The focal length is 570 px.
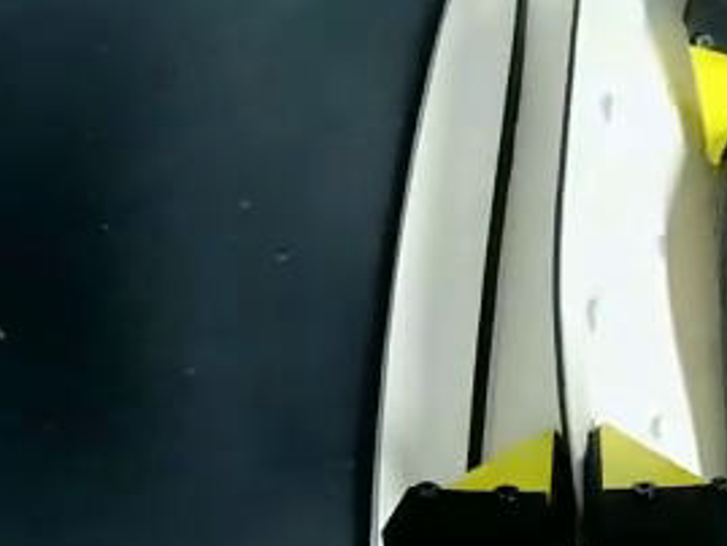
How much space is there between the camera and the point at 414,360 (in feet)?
0.471

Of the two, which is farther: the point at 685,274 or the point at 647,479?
the point at 685,274

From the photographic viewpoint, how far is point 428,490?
8.8 centimetres

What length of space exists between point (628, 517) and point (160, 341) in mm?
103

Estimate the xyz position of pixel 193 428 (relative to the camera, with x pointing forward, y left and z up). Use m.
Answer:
(0.128, 0.042, -0.036)

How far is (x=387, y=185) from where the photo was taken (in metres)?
0.158

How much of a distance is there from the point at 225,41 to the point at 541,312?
0.105 meters

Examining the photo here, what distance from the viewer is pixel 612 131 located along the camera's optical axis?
0.380 feet

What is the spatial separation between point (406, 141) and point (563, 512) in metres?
0.110

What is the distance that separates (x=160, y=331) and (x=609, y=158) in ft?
0.360

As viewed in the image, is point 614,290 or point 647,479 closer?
point 647,479

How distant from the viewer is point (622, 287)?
116 mm

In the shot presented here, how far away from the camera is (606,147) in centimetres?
11.5

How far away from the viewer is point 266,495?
0.133 m

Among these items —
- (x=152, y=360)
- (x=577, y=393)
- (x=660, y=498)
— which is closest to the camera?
(x=660, y=498)

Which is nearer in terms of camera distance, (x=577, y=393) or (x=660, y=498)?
(x=660, y=498)

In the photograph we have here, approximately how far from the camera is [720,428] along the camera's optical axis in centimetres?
12.7

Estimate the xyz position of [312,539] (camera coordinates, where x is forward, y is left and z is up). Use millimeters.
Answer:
(136, 18, -67)

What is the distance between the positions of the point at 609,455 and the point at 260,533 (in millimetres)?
86

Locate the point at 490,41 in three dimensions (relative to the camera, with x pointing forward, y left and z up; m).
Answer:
(0.159, -0.035, 0.069)

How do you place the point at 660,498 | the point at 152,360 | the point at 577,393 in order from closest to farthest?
the point at 660,498 → the point at 577,393 → the point at 152,360

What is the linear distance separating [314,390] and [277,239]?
0.038 meters

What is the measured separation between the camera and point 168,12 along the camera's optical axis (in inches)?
5.30
